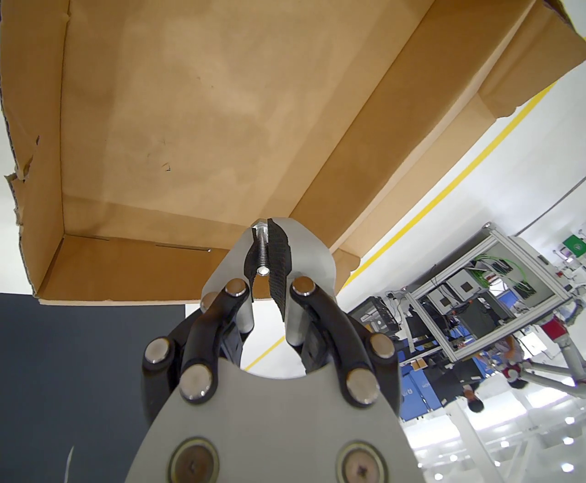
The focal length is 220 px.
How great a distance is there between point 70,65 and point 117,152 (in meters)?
0.055

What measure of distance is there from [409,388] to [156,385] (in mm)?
5249

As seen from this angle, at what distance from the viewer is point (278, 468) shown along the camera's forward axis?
4.4 centimetres

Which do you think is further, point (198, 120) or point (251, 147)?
point (251, 147)

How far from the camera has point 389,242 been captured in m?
1.843

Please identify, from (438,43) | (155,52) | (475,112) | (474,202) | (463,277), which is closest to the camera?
(155,52)

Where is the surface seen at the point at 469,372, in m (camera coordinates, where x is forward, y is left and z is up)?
(2.404, -2.219, -1.647)

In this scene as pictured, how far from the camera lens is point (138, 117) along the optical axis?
144 millimetres

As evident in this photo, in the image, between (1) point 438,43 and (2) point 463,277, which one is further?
(2) point 463,277

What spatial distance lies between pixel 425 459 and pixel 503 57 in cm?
791.5

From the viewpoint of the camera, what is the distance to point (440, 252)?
2.293 metres

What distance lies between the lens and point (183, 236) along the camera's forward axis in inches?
9.00

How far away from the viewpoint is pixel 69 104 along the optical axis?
124 mm

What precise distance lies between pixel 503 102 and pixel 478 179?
180.9cm

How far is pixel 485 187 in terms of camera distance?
5.483 feet

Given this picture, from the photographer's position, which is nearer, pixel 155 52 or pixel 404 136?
pixel 155 52

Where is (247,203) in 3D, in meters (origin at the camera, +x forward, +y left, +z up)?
(0.225, 0.036, 0.030)

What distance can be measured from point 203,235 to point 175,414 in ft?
0.657

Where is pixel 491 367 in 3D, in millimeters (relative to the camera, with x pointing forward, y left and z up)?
(2299, -2418, -1549)

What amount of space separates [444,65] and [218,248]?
0.261 m

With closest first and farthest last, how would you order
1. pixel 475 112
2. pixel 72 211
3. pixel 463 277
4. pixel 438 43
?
pixel 438 43 → pixel 72 211 → pixel 475 112 → pixel 463 277

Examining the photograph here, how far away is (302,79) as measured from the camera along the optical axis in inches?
6.28

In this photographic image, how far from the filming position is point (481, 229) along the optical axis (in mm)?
2213
